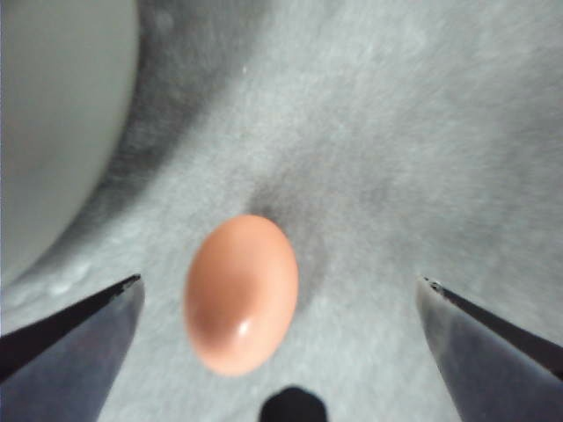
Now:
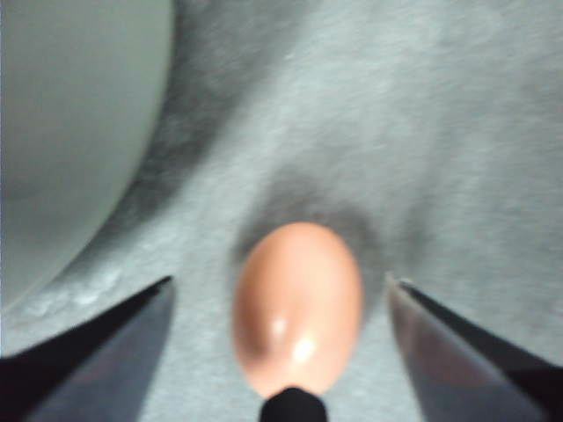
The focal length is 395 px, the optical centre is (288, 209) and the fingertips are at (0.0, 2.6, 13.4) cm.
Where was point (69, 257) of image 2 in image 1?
[42, 248]
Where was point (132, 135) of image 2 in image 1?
[98, 140]
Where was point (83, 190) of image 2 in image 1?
[51, 190]
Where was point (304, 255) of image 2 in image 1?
[248, 242]
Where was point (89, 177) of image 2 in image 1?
[58, 175]
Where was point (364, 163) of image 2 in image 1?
[308, 163]
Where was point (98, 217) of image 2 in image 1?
[68, 212]
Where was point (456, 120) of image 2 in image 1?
[386, 125]
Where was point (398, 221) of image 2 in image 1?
[335, 213]
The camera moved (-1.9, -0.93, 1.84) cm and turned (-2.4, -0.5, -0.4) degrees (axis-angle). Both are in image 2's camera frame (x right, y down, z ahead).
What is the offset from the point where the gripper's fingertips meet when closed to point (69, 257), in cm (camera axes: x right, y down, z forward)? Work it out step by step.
Same point in image 1: (42, 248)
Lens distortion: small
Without the rotation = (42, 248) rotated by (2.4, 0.5, 0.4) degrees = (47, 229)
Shift in y = 229 − 257 = -28 px
Pixels from centre = 229 − 209 = 20 px
Depth = (focal length × move down − pixels from centre × move ahead) ÷ shift = (395 × (-0.93) − 20 × 1.84) ÷ (-28) = (-367.35 − 36.8) ÷ (-28) = -404.15 ÷ (-28) = 14.4 cm
Right of the camera = (x − centre x) × depth ÷ focal length = (69 − 288) × 14.4 ÷ 395 = -8.0 cm
Down from the camera = (y − centre y) × depth ÷ focal length = (257 − 209) × 14.4 ÷ 395 = 1.7 cm
Offset = (right, down, depth) − fingertips = (-8.0, 1.7, 14.4) − (0.0, 2.6, 13.4) = (-8.0, -0.9, 1.0) cm
Is that point where the fingertips would close? no
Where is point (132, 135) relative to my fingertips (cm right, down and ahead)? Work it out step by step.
Same point in image 1: (98, 140)
Lens distortion: small
Without the rotation = (98, 140) rotated by (2.4, 0.5, 0.4) degrees = (101, 122)
Shift in x = 101 − 132 = -31 px
Pixels from centre = 101 − 288 = -187 px
Depth = (focal length × move right − pixels from centre × move ahead) ÷ shift = (395 × (-1.9) − (-187) × 1.84) ÷ (-31) = (-750.5 − (-344.08)) ÷ (-31) = -406.42 ÷ (-31) = 13.1 cm
Right of the camera = (x − centre x) × depth ÷ focal length = (132 − 288) × 13.1 ÷ 395 = -5.2 cm
Down from the camera = (y − centre y) × depth ÷ focal length = (135 − 209) × 13.1 ÷ 395 = -2.5 cm
Offset = (right, down, depth) − fingertips = (-5.2, -2.5, 13.1) − (0.0, 2.6, 13.4) = (-5.2, -5.1, -0.3) cm
Is that point where the fingertips would close? no
